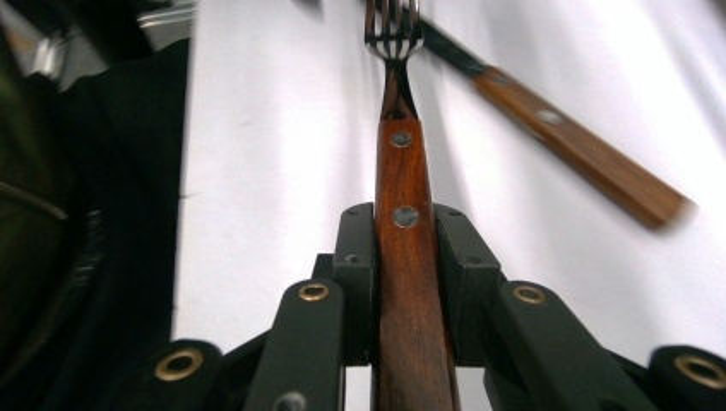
Find the distance between the brown wooden handle at 644,196 and the camera.
Answer: Maybe 143 millimetres.
how long is the brown wooden handle at 644,196
Answer: Around 97 millimetres long.
